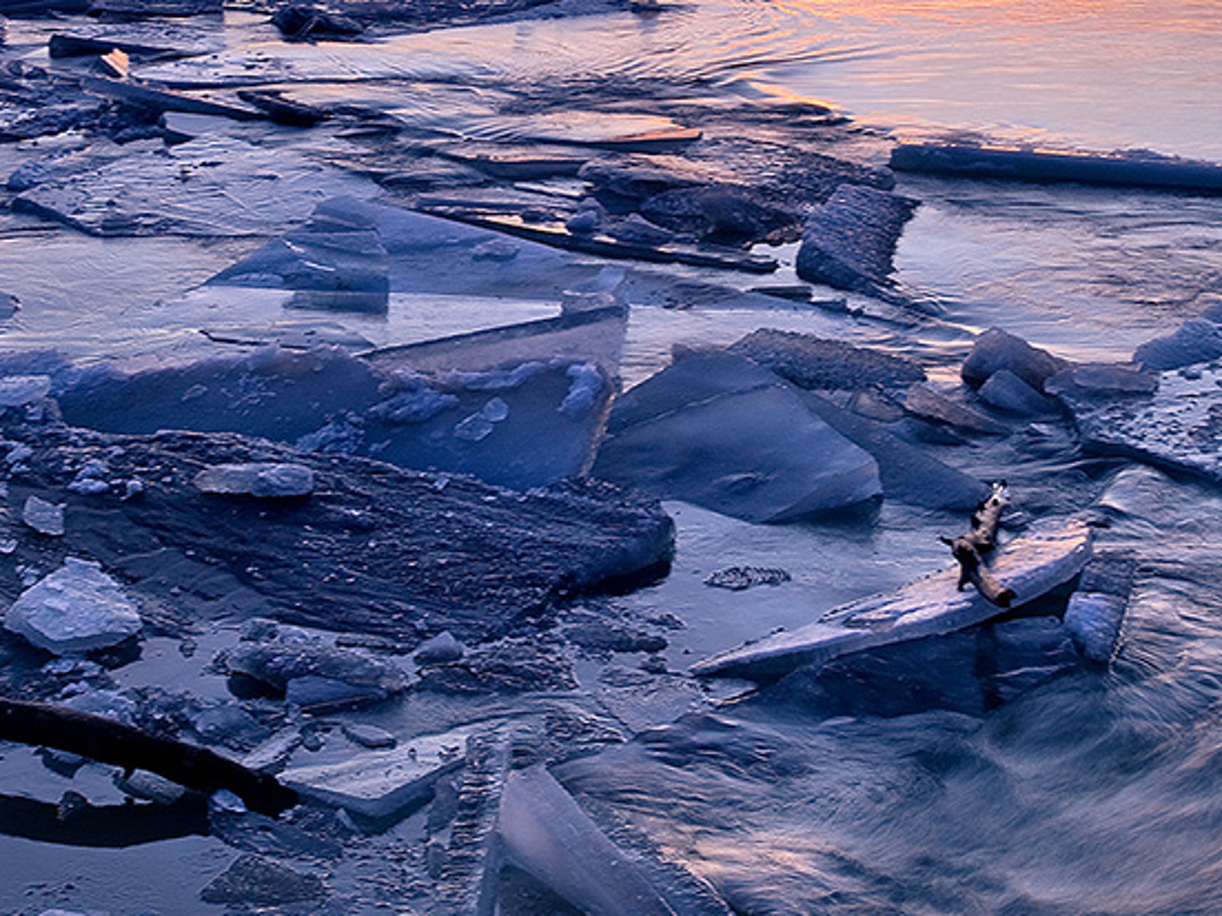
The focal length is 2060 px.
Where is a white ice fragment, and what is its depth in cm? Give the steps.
Pixel: (735, 442)
Edges: (615, 413), (881, 482)
Span in the image = sqrt((881 - 615)^2 + (482 - 413)^2) = 275 px
Real span: about 44.3 cm
Distance from the camera = focal length * real span / span in the image = 2060 * 44.3 / 275 = 331.8 cm
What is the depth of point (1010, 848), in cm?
229.6
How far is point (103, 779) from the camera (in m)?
2.385
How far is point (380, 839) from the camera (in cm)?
229.9
